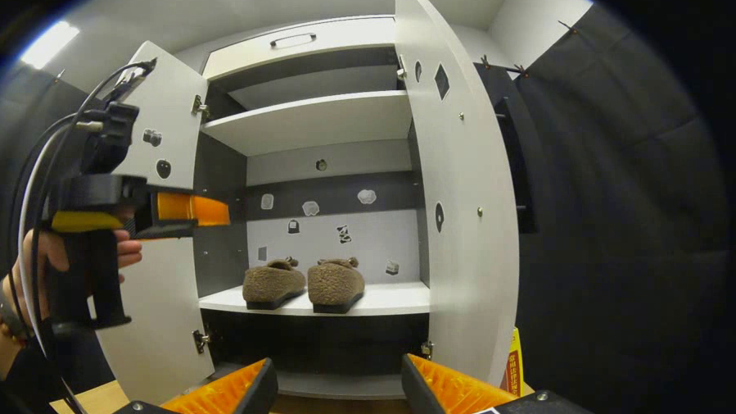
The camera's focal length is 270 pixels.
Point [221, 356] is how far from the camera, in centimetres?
about 46.8 centimetres
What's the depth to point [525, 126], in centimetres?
about 87.2 centimetres
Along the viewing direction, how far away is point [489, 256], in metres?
about 0.192 metres
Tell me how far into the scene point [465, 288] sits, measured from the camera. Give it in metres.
about 0.249 metres
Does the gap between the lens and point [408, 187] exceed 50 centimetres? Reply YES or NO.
YES
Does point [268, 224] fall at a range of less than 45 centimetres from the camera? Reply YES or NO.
NO
